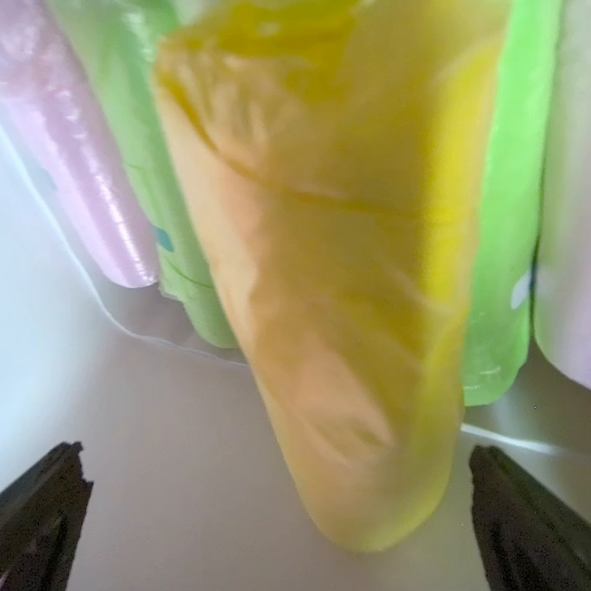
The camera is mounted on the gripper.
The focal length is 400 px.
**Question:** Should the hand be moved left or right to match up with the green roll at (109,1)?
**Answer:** I'd say left.

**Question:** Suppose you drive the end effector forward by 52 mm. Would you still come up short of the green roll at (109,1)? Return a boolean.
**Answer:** true

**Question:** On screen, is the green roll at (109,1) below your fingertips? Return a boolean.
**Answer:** False.

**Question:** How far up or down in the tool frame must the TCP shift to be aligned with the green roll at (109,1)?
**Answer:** Move the gripper 94 mm up.

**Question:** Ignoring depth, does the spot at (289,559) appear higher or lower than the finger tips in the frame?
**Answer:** The spot at (289,559) is lower in the frame.

